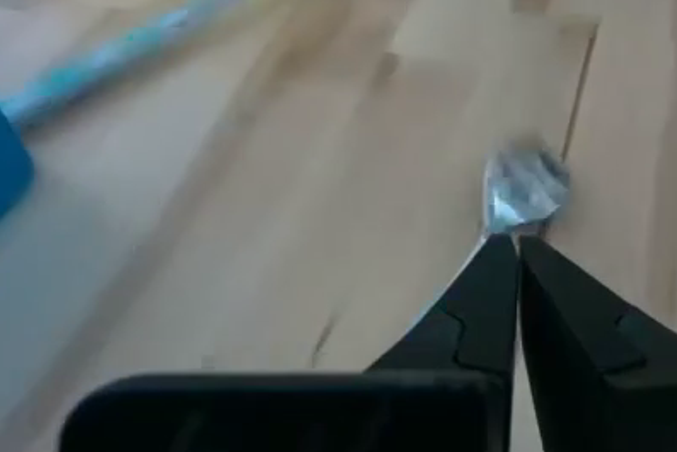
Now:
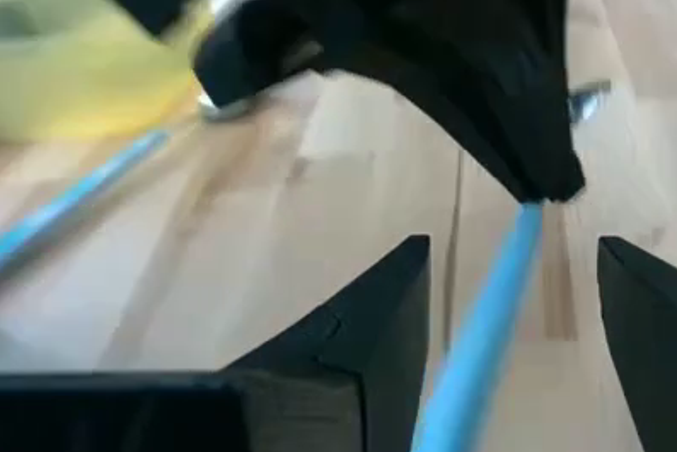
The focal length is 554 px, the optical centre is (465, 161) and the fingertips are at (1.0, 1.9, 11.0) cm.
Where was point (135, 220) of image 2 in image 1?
[199, 83]
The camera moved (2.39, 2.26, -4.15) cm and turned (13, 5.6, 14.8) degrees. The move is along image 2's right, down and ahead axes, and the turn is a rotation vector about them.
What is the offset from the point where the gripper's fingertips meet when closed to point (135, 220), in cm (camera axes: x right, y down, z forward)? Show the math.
Same point in image 1: (199, 83)
Lens distortion: small
Without the rotation = (199, 83) rotated by (-13, -5.6, -14.8) degrees = (131, 290)
Disparity in y = 290 - 220 = 70 px
Pixels from centre = 290 - 161 = 129 px
Depth = (focal length × move down - pixels from centre × move ahead) / disparity = (554 × 2.26 - 129 × (-4.15)) / 70 = (1252.04 - (-535.35)) / 70 = 1787.39 / 70 = 25.5 cm
Right of the camera ≈ -15.4 cm
Down from the camera ≈ 2.7 cm
Offset = (right, down, depth) - fingertips = (-15.4, 2.7, 25.5) - (1.0, 1.9, 11.0) = (-16.4, 0.8, 14.5) cm
Between the fingers? no
